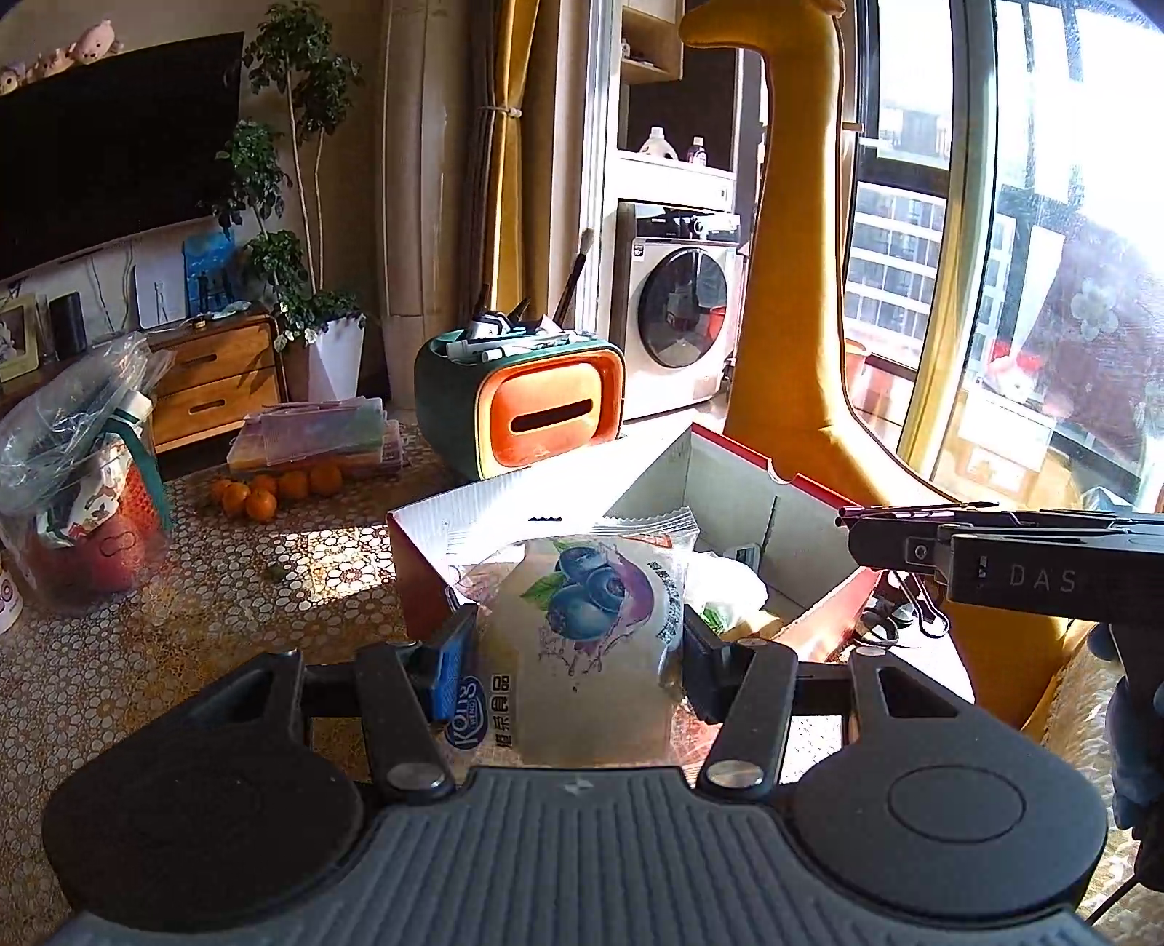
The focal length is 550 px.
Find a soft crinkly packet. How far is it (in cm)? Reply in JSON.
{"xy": [572, 672], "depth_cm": 11.3}
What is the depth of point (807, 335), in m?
0.662
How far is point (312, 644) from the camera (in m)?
0.357
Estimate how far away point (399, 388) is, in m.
1.794
